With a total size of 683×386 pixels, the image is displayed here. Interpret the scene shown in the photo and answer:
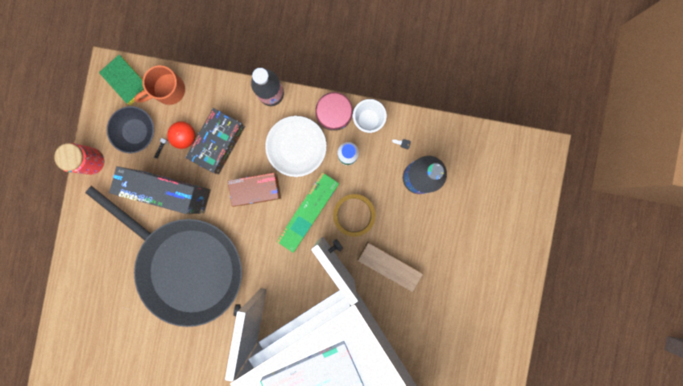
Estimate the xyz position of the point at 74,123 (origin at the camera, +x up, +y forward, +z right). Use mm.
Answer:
(236, 2524, -905)

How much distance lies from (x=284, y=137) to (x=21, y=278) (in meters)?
1.320

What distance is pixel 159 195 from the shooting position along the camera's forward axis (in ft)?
4.934

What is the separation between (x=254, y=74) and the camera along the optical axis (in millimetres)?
1475

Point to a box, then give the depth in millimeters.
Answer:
[308,212], 1663 millimeters

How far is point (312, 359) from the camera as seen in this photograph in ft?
4.163

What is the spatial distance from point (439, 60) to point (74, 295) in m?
1.430

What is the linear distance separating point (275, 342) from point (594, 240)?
4.673 ft

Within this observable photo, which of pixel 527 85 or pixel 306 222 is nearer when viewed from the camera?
pixel 306 222

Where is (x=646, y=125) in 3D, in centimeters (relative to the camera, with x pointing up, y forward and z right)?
(19.6, 214.5, 87.9)

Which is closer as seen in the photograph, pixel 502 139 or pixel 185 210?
pixel 185 210

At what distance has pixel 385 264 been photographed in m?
1.641

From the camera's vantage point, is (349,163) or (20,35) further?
(20,35)

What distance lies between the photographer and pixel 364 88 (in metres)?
2.526

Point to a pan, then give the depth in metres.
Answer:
(182, 268), 1.694 metres

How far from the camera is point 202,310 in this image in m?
1.693

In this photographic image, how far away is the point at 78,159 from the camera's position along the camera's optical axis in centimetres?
155.2

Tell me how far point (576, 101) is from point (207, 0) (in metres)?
1.300

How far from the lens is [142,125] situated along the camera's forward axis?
170.0 cm
